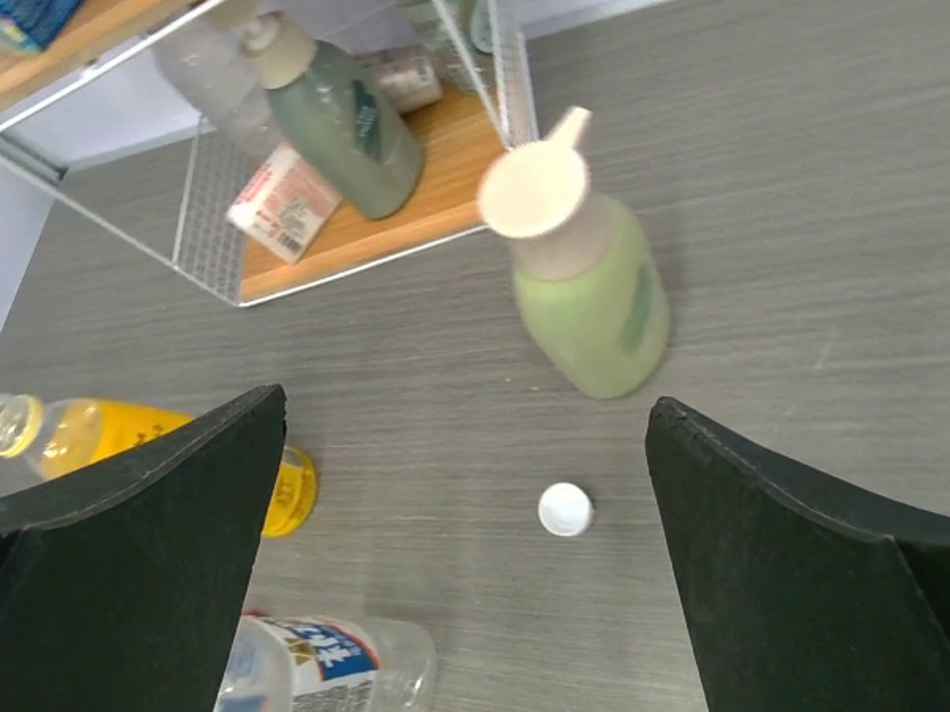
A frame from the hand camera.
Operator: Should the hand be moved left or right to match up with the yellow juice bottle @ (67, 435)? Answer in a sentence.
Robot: Relative to the end effector, the yellow juice bottle @ (67, 435) falls on the left.
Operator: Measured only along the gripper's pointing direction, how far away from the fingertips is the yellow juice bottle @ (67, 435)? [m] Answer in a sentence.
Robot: Counting only the direction the gripper points, the yellow juice bottle @ (67, 435) is ahead of the jaw tips by 0.077 meters.
